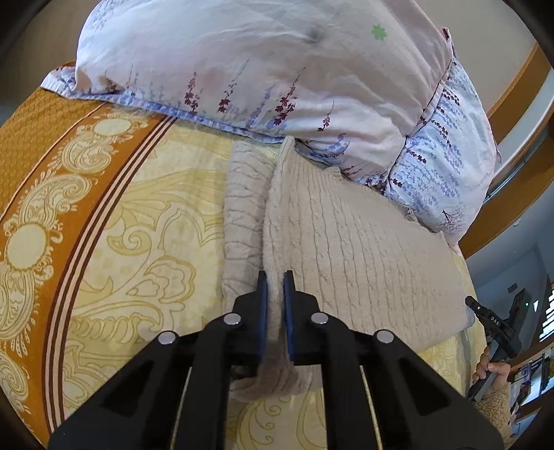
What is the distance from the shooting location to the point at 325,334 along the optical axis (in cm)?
6.9

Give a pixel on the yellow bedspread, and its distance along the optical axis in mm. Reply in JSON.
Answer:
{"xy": [145, 215], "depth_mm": 131}

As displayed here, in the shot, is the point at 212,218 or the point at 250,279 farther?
the point at 212,218

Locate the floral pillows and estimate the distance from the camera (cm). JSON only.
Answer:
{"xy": [242, 62], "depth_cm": 15.7}

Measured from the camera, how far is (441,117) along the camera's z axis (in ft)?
0.88

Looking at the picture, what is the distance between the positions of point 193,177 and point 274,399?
0.18 meters

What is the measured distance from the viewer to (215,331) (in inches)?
2.71

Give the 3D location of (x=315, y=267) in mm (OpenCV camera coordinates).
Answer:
(29, 31, 153)

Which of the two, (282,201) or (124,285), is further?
(282,201)

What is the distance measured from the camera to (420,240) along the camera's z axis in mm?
271

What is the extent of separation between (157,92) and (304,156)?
206mm

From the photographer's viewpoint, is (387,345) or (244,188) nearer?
(387,345)

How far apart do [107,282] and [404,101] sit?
1.288 ft

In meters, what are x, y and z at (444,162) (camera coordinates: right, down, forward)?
(0.317, -0.120, 0.294)

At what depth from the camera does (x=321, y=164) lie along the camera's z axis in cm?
28.8

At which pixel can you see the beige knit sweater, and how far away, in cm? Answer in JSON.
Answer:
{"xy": [346, 249], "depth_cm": 17.7}

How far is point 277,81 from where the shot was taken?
0.18m

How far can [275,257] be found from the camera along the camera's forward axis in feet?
0.42

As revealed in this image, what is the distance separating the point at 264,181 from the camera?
0.17 metres

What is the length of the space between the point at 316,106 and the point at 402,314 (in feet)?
0.79
